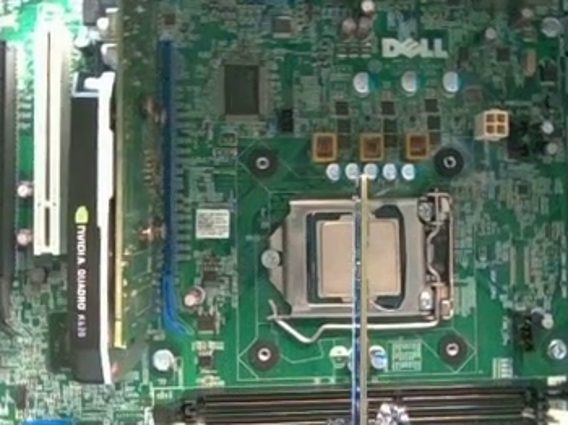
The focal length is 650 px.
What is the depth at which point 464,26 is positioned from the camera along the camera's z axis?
0.26 meters

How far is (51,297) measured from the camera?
0.834 ft

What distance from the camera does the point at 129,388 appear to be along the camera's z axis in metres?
0.26

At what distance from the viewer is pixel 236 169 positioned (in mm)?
256

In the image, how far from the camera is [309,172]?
256mm

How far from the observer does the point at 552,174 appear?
25.8 cm

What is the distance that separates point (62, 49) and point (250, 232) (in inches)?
3.89

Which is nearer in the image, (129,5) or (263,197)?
(129,5)

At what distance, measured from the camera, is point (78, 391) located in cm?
25.4

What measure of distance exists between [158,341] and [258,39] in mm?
125

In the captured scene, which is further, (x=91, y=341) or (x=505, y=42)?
(x=505, y=42)

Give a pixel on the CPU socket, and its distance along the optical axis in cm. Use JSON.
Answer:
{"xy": [323, 258], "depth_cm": 25.1}

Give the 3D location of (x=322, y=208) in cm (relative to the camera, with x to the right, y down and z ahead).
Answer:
(1.5, -0.2, 25.2)

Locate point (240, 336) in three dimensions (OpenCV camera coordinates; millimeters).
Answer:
(-16, 49, 255)

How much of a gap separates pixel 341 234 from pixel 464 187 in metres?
0.05

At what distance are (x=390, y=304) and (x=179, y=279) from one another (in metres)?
0.08

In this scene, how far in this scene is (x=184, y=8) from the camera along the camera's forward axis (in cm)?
25.6
